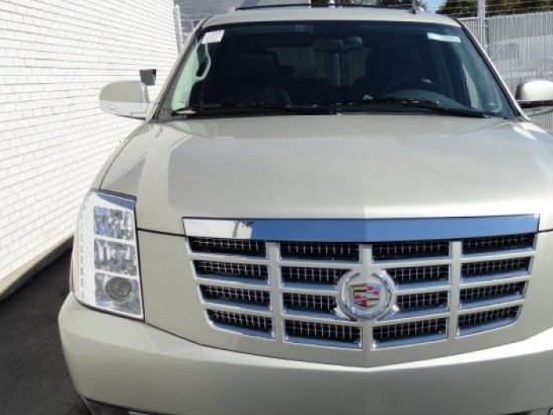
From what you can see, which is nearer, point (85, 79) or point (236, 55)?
point (236, 55)

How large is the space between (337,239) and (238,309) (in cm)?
36

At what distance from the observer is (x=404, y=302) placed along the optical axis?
6.71 ft

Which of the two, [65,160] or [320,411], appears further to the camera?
[65,160]

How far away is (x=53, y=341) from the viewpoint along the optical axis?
443cm

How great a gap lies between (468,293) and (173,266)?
889 mm

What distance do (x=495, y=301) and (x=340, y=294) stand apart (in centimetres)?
48

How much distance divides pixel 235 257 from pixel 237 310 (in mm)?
157

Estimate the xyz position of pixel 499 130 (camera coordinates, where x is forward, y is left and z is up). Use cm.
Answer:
(290, -93, 32)

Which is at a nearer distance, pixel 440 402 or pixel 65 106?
pixel 440 402

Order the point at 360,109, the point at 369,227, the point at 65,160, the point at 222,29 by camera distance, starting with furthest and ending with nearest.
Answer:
the point at 65,160 > the point at 222,29 > the point at 360,109 > the point at 369,227

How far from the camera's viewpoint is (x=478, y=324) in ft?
6.83

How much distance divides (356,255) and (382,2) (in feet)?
163

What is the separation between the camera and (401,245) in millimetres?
2019

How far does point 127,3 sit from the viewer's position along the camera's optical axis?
33.2 ft

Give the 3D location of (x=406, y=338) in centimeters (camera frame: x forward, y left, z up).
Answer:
(205, -38, -39)

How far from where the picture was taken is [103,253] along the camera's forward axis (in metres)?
2.30

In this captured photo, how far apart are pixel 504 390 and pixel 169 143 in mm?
1534

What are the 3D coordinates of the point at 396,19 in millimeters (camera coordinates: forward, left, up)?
(4001, -679, 1058)

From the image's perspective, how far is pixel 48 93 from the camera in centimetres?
665

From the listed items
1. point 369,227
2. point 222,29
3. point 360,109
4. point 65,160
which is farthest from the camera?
point 65,160

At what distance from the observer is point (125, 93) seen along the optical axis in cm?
407

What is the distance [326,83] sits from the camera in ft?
11.8
